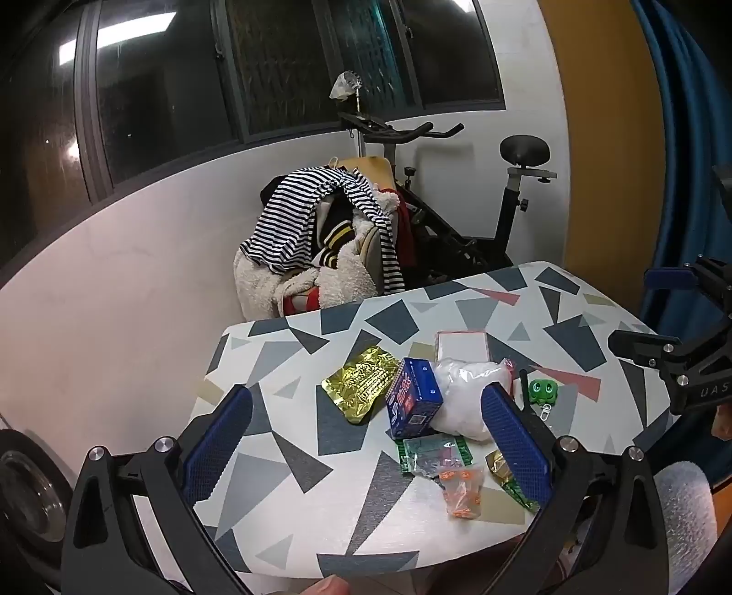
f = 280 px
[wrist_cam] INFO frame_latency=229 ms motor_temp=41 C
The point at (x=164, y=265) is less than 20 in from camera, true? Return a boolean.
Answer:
False
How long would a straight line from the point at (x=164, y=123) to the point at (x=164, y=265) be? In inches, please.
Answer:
26.2 in.
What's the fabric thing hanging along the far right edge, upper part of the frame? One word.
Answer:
Curtain
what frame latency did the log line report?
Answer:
The reported frame latency was 229 ms.
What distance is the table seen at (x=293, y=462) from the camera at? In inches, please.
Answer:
14.0 in.
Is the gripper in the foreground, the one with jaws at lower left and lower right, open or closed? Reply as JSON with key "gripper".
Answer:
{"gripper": "open"}
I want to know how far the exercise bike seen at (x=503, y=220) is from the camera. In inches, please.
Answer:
39.6 in.
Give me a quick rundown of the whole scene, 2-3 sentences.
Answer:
A table with a geometric-patterned top holds a cluster of small packets, a box and other little items, with black gripper jaws with blue pads reaching in from the edges. Behind it are a chair piled with clothes and an exercise bike against a white wall. Dark windows run along the upper left, and a curtain hangs on the right.
